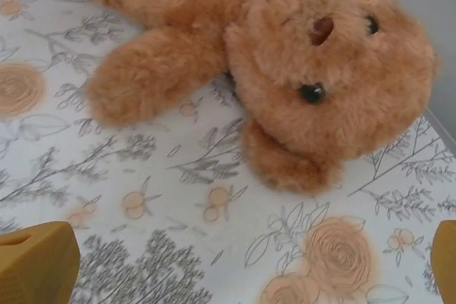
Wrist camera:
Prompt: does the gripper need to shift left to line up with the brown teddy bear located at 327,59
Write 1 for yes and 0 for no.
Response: 0

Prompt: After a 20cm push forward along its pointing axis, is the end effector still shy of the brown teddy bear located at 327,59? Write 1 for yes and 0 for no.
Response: 0

